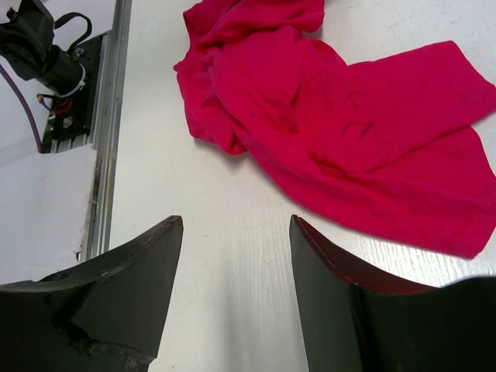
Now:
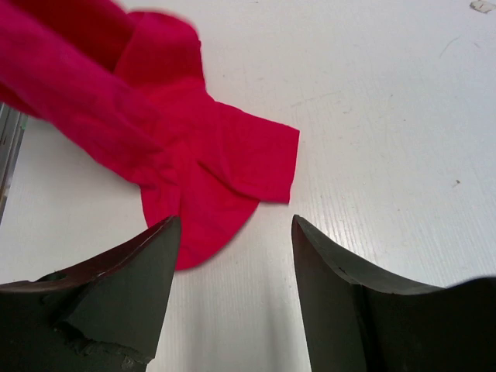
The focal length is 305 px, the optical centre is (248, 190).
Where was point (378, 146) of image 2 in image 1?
out of view
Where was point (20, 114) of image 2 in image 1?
[116, 82]
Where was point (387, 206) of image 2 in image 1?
out of view
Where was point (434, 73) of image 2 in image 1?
out of view
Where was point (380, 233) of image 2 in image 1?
out of view
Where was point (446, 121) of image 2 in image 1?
out of view
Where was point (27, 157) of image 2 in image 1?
[128, 120]
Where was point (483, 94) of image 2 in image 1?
out of view
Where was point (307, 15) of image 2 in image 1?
out of view
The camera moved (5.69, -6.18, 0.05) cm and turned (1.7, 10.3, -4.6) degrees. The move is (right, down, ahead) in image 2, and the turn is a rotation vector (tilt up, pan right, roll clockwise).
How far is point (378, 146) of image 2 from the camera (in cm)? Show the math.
In image 1: out of view, so can't triangulate
Estimated depth ≈ 34.0 cm
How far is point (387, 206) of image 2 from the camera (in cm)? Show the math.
In image 1: out of view, so can't triangulate
Estimated depth ≈ 31.2 cm
